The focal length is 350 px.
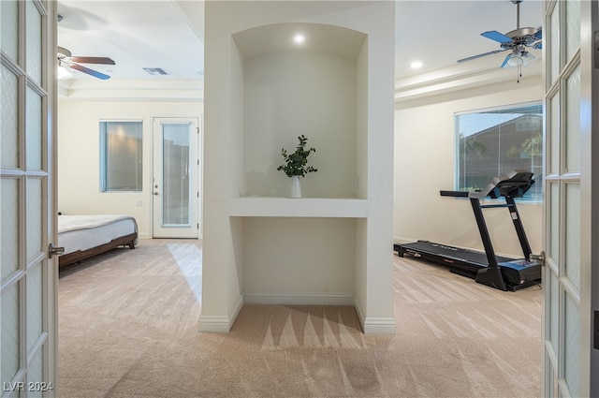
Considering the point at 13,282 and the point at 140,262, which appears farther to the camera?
the point at 140,262

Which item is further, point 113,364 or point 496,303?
point 496,303

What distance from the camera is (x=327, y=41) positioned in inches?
113

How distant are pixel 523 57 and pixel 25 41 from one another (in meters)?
4.00

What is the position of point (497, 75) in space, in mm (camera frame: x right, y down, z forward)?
(2724, -1700, 4820)

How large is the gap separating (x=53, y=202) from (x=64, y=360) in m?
1.40

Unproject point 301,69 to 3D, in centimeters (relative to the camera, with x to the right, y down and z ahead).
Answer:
(2, -116, 313)

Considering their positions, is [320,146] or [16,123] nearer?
[16,123]

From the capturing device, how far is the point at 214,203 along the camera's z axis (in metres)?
2.61

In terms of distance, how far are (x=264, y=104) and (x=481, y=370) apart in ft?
8.38

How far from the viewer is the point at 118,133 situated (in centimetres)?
693

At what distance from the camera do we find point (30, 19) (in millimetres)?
1131

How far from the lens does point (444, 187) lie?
5.61 meters

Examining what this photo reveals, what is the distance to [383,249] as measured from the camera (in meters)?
2.58

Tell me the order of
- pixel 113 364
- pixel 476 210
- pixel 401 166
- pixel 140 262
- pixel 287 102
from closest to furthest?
pixel 113 364
pixel 287 102
pixel 476 210
pixel 140 262
pixel 401 166

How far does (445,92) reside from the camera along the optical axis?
5500 mm

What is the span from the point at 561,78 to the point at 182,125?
6.61 m

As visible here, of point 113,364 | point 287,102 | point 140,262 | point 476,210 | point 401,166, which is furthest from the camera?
point 401,166

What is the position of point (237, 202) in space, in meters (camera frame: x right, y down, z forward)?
(-0.47, 0.03, 2.63)

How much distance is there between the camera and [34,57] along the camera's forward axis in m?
1.16

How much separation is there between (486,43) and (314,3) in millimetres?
2955

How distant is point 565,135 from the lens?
42.0 inches

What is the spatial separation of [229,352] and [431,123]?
15.9ft
